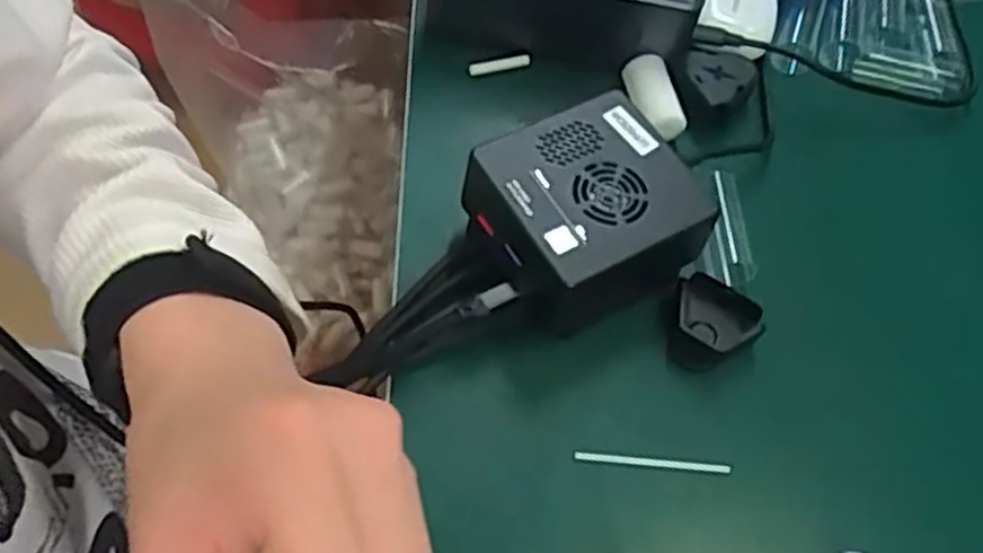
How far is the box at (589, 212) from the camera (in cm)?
35.2
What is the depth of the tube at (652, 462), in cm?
32.8
